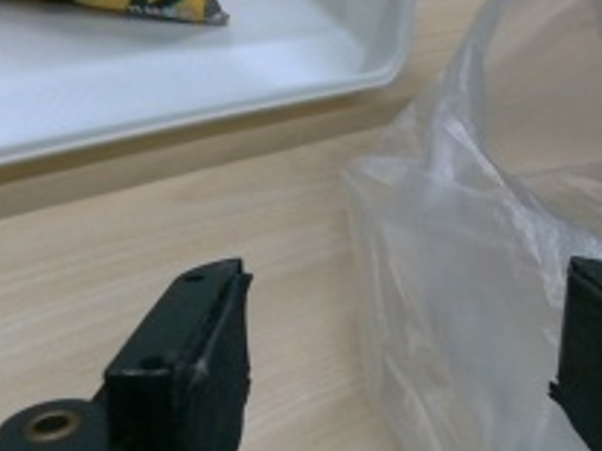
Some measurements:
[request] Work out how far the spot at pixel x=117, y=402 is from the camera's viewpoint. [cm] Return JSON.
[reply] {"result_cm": 7.0}
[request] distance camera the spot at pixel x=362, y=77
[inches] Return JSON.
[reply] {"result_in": 12.3}
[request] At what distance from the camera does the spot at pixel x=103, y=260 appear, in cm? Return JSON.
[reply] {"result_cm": 23.7}
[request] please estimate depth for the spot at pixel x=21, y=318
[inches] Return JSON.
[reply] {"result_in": 8.4}
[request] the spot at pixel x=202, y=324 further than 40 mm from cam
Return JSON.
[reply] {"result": true}
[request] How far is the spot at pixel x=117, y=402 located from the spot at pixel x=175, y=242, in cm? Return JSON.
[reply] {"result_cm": 18.2}
